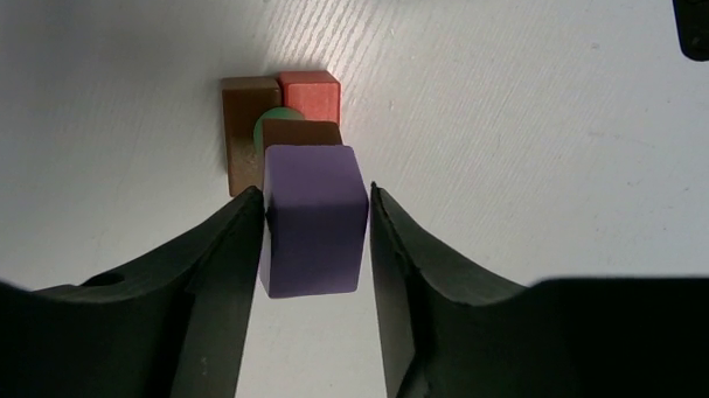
Please say distance from gripper finger tip until the red-orange block located at (310, 90). A rough figure will do.
=> 10 centimetres
In this image, is the brown block located at (279, 131) less than 2 centimetres from the tips of the fingers? Yes or no?
=> no
What's the depth of the lilac block located at (315, 194) in this frame? A rough figure will do.
=> 14 centimetres
